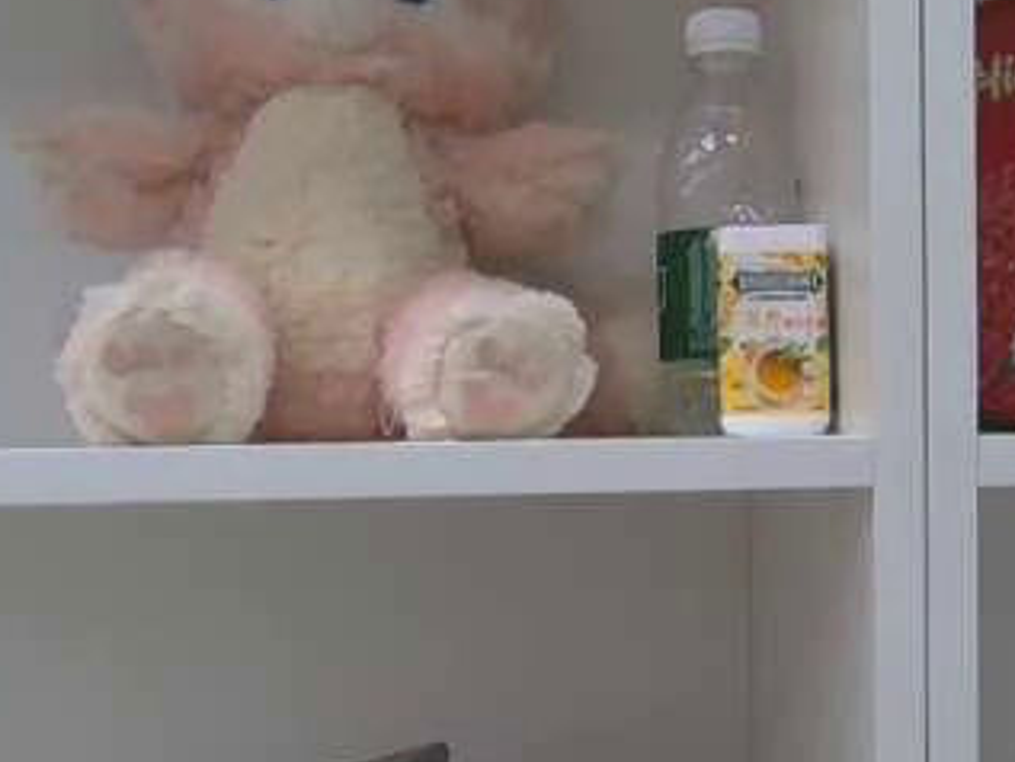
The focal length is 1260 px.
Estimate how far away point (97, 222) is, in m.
0.526
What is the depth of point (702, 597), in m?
0.672
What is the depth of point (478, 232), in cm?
55.4
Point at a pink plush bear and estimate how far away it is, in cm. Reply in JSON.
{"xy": [331, 190], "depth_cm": 51.9}
